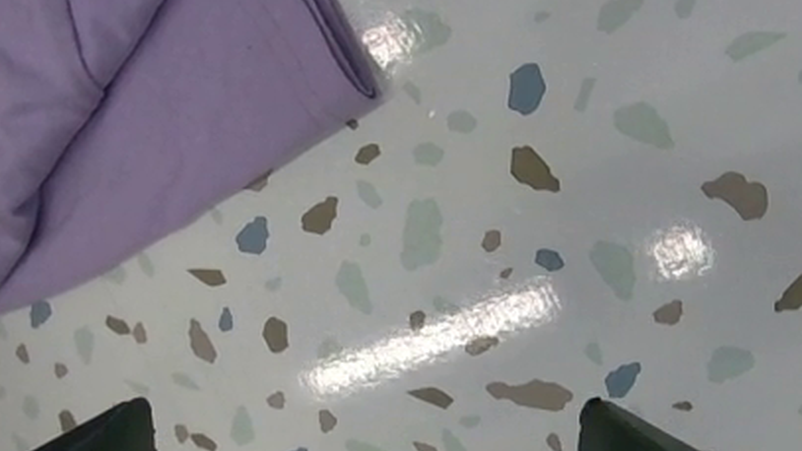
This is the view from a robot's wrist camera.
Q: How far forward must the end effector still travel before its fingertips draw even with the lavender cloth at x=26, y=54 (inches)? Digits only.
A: 7.0
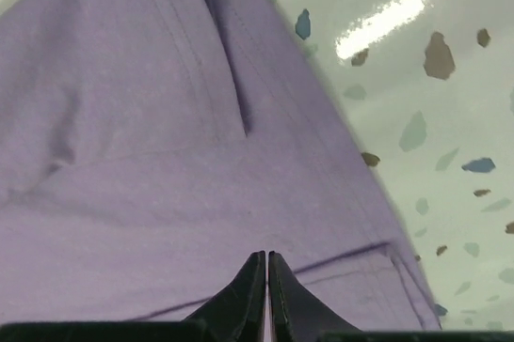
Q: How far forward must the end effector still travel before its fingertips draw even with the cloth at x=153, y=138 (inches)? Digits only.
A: 2.8
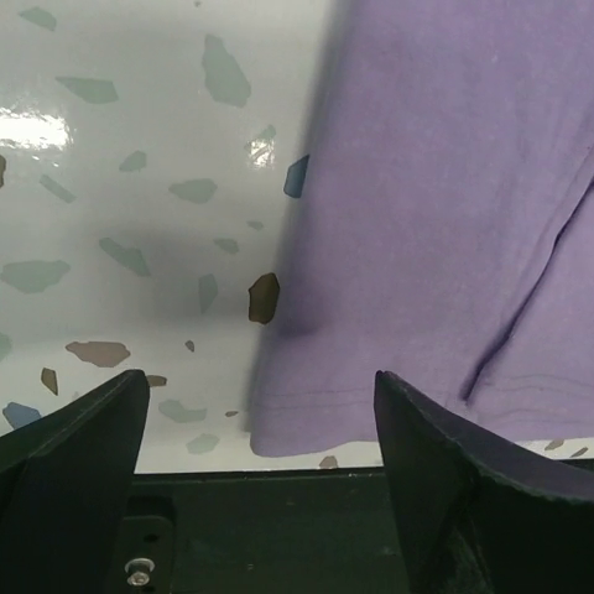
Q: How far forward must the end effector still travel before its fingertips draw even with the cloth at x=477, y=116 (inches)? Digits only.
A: 2.4
